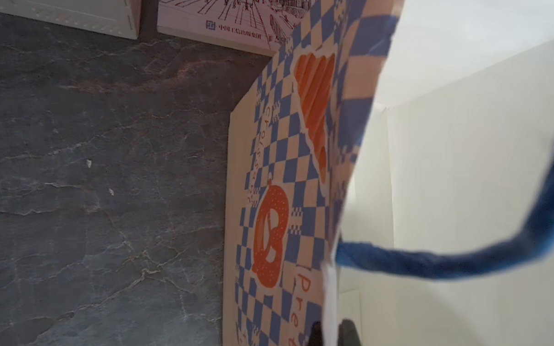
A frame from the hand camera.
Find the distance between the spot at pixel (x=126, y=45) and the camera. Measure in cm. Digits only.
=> 31.9
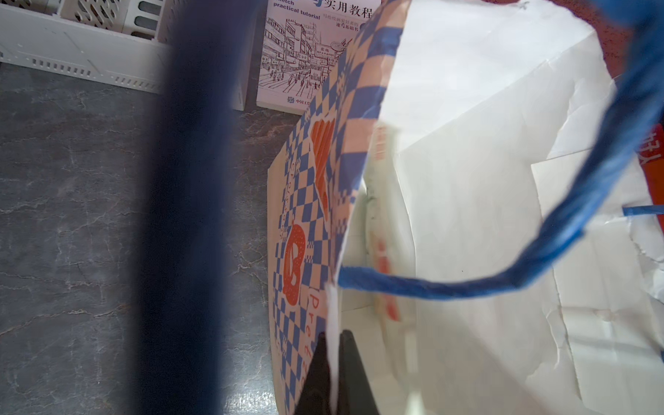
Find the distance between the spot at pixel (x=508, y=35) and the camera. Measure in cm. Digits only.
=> 11.6
